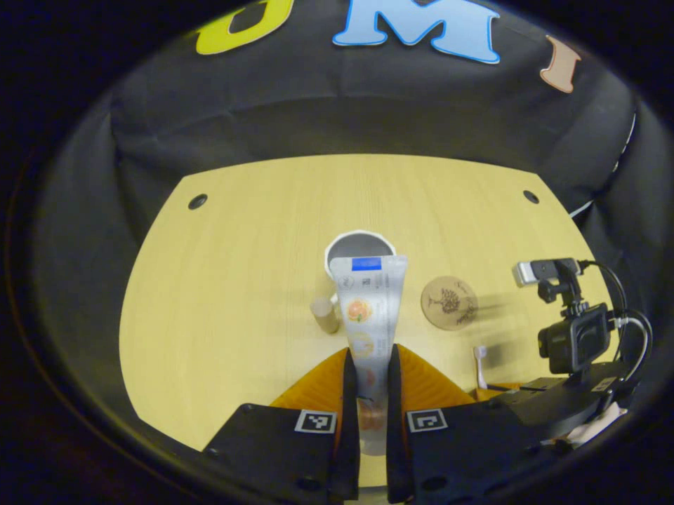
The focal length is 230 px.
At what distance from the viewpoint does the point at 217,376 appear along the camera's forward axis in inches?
10.64

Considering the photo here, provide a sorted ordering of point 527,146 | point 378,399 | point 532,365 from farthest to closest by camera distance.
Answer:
1. point 527,146
2. point 532,365
3. point 378,399

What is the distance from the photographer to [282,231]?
0.43m

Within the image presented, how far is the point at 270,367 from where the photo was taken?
11.12 inches

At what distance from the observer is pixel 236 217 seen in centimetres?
46.6

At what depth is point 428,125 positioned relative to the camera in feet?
1.52

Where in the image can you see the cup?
(359, 247)

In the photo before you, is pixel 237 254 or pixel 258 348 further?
pixel 237 254

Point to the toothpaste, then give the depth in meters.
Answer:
[368,308], 0.105 meters

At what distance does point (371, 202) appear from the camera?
46.4 centimetres

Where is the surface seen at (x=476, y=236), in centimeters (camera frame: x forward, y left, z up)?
(39.4, -28.5, 3.8)

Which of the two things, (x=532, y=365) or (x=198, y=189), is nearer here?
(x=532, y=365)

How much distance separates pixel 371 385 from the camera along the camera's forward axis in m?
0.11

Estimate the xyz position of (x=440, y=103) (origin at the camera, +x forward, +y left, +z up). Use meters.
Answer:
(0.395, -0.240, 0.434)

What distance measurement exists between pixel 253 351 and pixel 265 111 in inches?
24.51

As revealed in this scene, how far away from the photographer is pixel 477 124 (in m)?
0.42

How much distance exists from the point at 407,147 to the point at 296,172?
1.028 ft

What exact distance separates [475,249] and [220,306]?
493 mm

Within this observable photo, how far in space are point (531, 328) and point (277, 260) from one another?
1.623 feet
